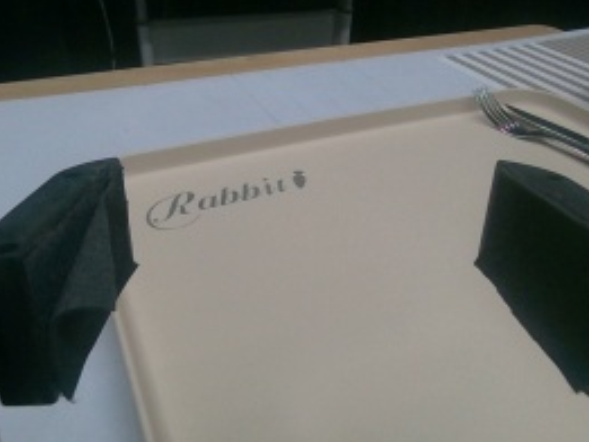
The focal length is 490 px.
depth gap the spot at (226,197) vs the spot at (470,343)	7.5 centimeters
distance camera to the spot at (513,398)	19.5 centimeters
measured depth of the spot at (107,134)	35.4 centimeters
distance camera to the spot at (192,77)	44.1 centimeters
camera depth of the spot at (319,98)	42.0 centimeters
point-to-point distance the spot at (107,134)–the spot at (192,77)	11.9 centimeters
